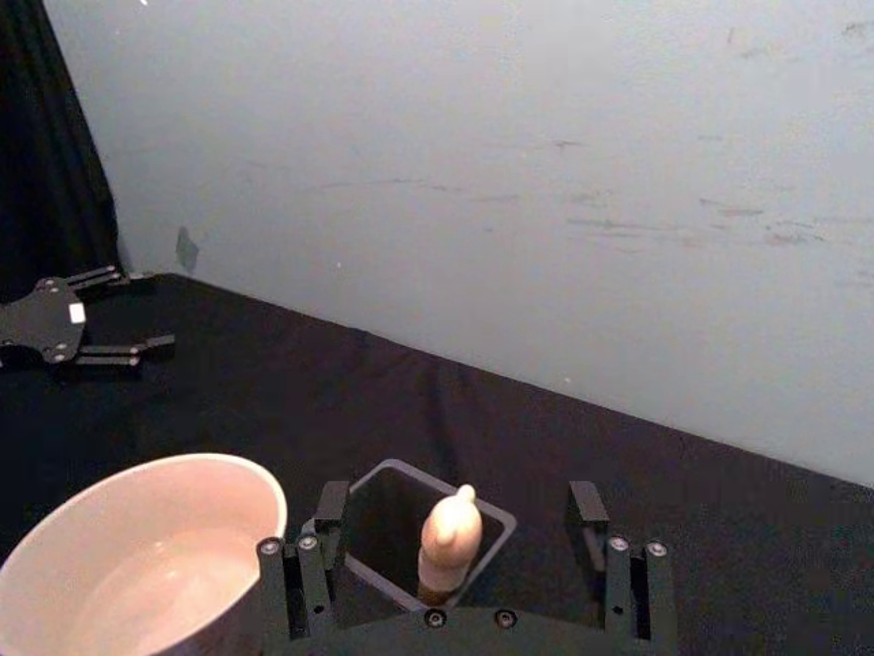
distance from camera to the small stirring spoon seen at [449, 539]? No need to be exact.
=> I'd say 15cm.
